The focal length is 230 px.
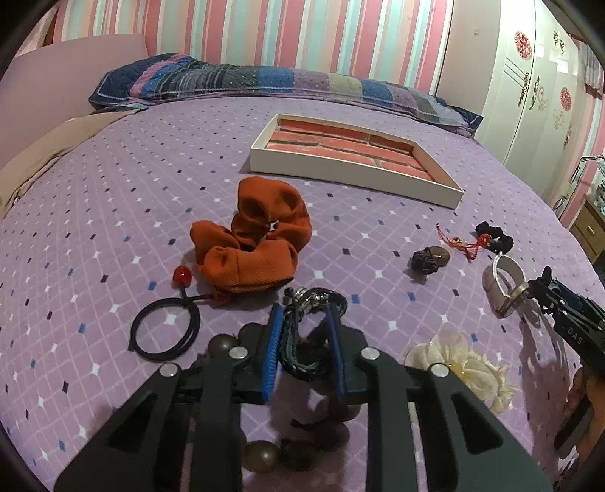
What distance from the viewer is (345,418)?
10.0 cm

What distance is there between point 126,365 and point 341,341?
13.7 centimetres

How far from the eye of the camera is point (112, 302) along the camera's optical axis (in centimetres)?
13.2

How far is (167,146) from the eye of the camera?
37.1 cm

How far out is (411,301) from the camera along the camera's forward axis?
176mm

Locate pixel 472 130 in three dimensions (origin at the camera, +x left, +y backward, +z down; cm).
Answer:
(-103.8, -100.4, -72.5)

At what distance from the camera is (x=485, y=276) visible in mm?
208

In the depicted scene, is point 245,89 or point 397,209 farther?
point 245,89

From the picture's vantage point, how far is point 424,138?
2.146 ft

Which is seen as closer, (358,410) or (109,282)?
(358,410)

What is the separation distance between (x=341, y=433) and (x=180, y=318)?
124mm

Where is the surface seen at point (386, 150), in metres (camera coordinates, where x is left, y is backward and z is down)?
(-0.183, -0.458, -0.216)

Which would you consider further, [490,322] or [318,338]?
[490,322]

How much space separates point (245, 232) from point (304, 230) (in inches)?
1.74

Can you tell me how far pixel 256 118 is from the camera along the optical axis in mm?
533

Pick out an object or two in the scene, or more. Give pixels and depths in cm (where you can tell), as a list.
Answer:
- red bead [182,276]: 15.3 cm
- wooden bead bracelet [261,455]
- cream scrunchie [466,371]: 10.6 cm
- black braided bracelet [315,302]
- orange scrunchie [253,243]: 16.2 cm
- brick-pattern floor [302,151]

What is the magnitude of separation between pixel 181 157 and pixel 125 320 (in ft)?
0.984

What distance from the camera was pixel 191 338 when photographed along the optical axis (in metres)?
0.126
